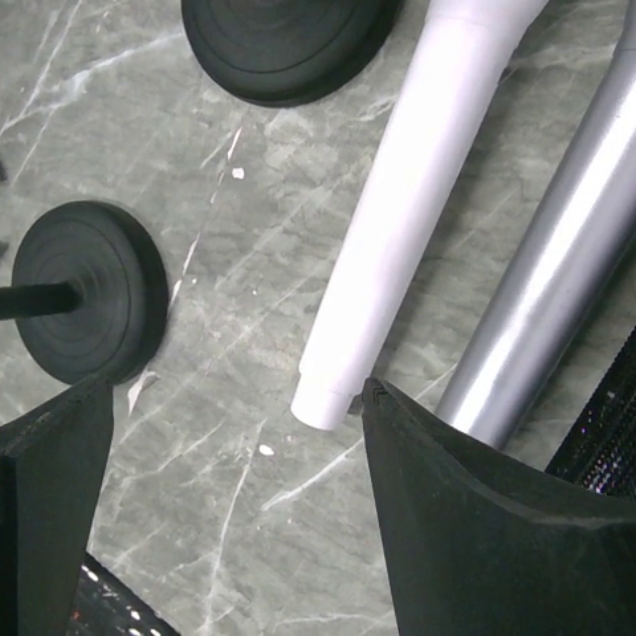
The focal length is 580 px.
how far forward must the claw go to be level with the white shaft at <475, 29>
12.7 cm

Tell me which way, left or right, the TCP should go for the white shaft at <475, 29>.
Right

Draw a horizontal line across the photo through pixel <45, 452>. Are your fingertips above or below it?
Above

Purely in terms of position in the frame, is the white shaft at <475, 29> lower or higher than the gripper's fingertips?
Higher

